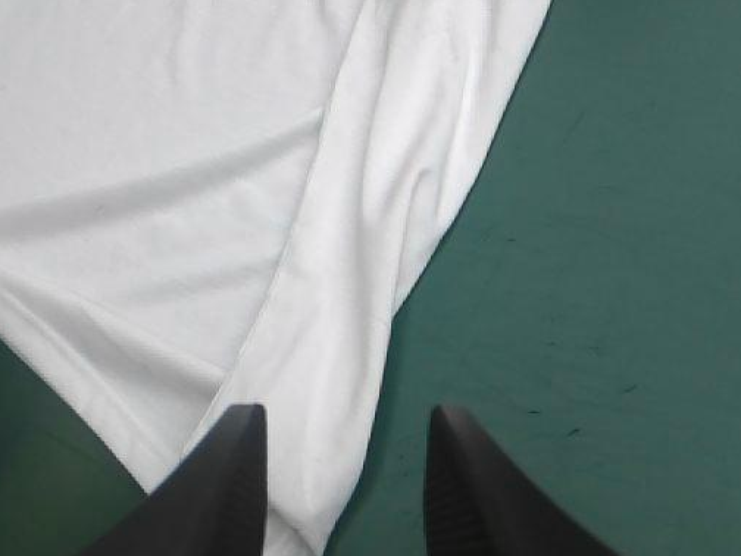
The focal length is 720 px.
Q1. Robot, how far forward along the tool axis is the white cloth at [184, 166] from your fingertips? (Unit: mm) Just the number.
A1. 322

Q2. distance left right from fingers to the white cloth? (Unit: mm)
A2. left by 94

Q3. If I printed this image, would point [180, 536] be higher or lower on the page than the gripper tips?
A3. lower

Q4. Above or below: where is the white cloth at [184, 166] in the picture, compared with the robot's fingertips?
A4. above

